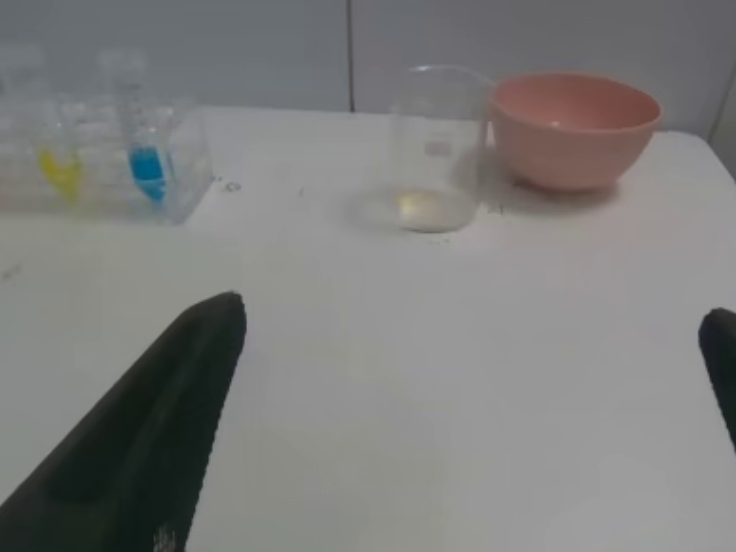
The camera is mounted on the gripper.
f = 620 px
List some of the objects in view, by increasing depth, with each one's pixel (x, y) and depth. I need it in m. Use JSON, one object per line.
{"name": "clear plastic test tube", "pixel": [124, 99], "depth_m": 0.440}
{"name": "pink bowl", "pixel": [564, 131], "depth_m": 0.478}
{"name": "clear glass beaker", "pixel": [420, 167], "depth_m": 0.513}

